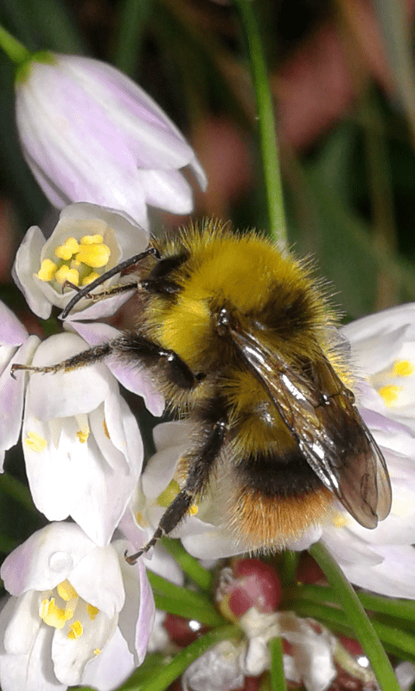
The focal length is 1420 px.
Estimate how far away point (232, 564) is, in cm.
6.0
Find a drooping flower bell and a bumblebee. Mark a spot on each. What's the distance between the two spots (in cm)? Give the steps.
Drooping flower bell: at (100, 138), depth ~ 6.0 cm
Bumblebee: at (248, 385), depth ~ 5.3 cm
Offset across the image ~ 1.2 cm
Depth offset = 6.0 - 5.3 = 0.7 cm
Total distance = sqrt(offset across the image**2 + depth offset**2) = sqrt(1.2**2 + 0.7**2) = 1.4 cm
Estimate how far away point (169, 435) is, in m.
0.057
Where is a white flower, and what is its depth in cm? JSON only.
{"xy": [79, 442], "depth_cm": 5.7}
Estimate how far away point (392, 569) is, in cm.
5.7
